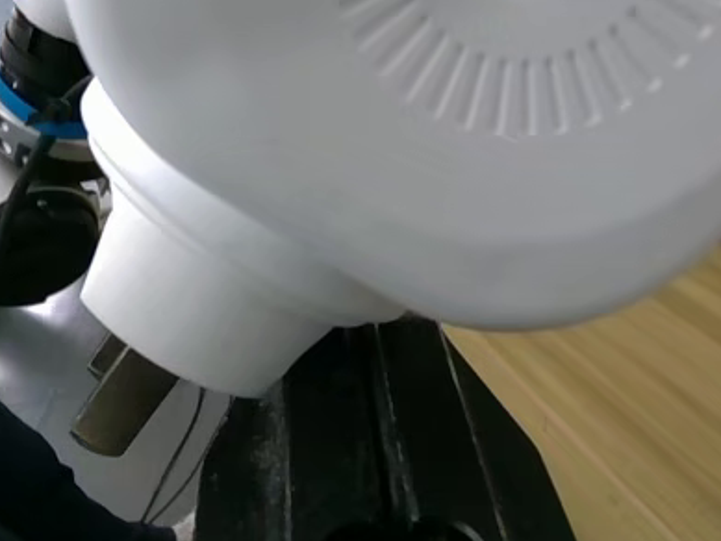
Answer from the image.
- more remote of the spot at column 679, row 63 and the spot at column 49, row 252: the spot at column 49, row 252
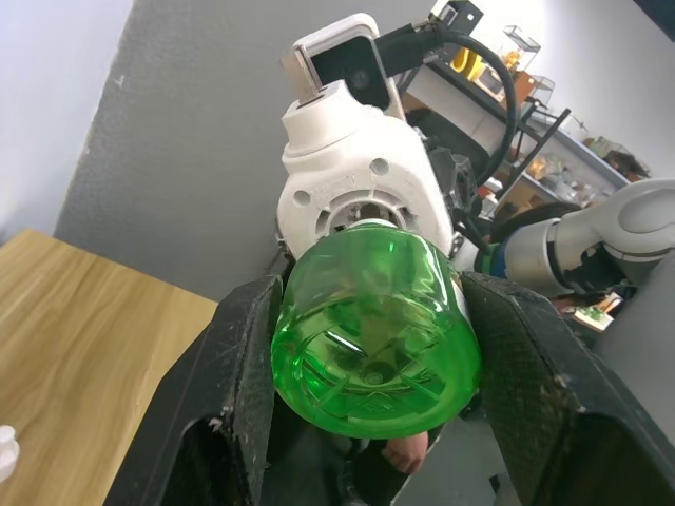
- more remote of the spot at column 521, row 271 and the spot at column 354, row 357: the spot at column 521, row 271
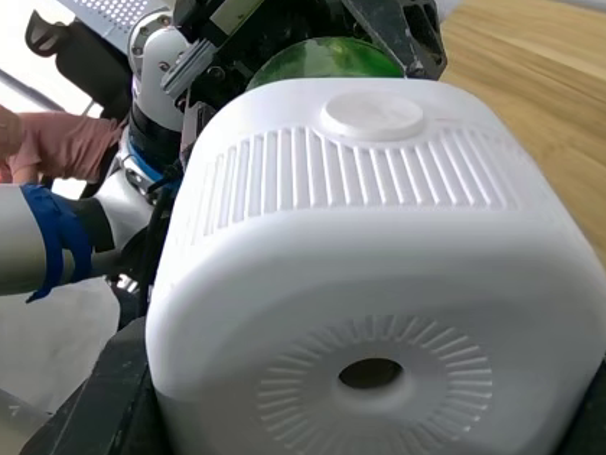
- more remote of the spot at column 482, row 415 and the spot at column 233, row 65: the spot at column 233, row 65
